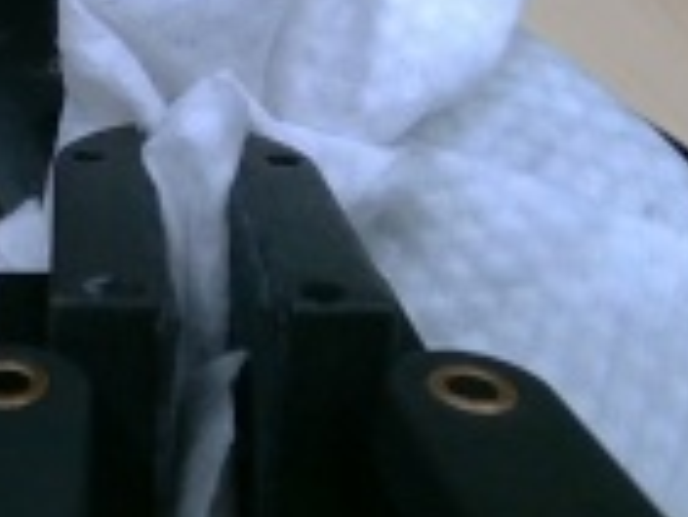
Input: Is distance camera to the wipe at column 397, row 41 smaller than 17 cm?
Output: yes
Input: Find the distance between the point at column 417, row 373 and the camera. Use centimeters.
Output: 7.2 cm
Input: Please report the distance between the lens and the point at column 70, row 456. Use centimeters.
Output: 6.0 cm
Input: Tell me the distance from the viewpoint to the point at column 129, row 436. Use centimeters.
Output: 7.2 cm
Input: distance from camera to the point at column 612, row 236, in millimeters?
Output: 109 mm
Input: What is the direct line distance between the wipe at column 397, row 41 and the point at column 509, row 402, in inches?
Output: 1.7 in
